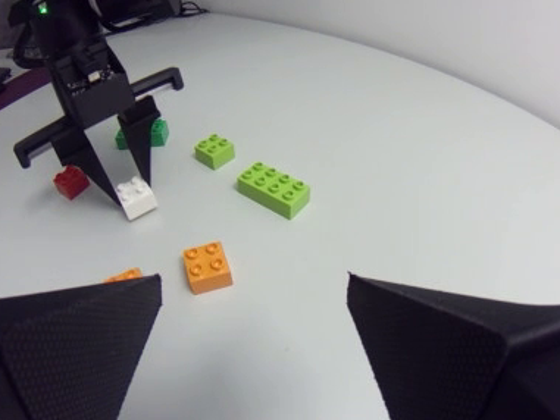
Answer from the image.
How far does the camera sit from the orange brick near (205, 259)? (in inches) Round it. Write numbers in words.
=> Ten inches
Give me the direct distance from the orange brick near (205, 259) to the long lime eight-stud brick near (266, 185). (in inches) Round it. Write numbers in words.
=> Four inches
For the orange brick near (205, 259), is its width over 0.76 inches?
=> Yes
